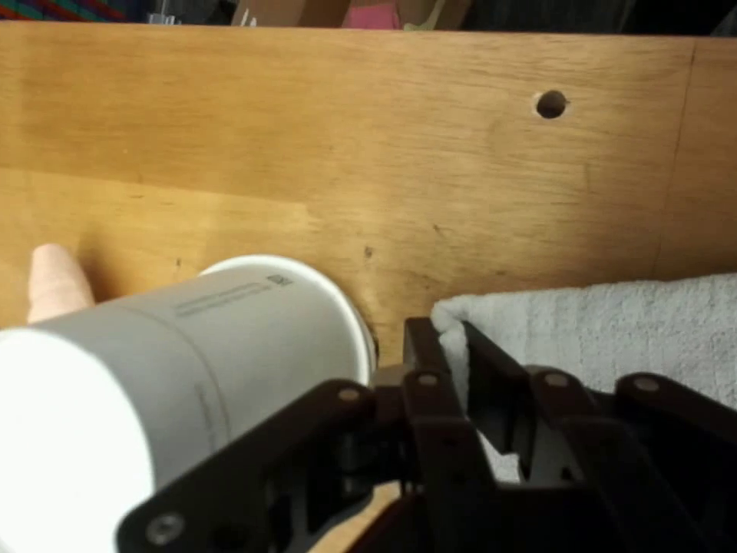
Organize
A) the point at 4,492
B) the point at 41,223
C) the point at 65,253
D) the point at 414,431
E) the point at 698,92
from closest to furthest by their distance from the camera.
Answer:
the point at 414,431
the point at 4,492
the point at 698,92
the point at 65,253
the point at 41,223

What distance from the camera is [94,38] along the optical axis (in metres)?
0.244

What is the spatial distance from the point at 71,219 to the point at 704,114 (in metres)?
0.255

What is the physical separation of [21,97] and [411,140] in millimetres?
186

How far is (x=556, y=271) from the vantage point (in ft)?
0.658

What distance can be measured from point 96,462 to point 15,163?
0.201m

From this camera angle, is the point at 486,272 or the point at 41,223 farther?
the point at 41,223

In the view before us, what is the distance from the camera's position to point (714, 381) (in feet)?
0.562

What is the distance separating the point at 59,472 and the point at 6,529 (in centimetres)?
2.1

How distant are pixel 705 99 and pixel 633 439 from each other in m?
0.134

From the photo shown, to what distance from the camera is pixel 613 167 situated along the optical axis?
0.635 feet

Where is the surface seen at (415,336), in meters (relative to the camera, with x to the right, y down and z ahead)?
(0.013, 0.017, 0.155)

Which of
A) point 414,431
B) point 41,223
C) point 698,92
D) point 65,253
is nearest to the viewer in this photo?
point 414,431

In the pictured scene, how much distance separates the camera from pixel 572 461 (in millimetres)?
94

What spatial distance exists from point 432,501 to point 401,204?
144 mm

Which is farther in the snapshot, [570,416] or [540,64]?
[540,64]

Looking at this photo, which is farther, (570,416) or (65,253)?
(65,253)

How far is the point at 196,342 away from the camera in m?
0.138

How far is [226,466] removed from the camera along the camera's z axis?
96 mm

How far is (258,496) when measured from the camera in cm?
9.0

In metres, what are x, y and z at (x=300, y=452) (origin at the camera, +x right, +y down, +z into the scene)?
(-0.012, 0.032, 0.101)

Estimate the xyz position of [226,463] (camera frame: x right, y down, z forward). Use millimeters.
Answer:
(-25, 33, 97)

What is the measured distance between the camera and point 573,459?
94 millimetres
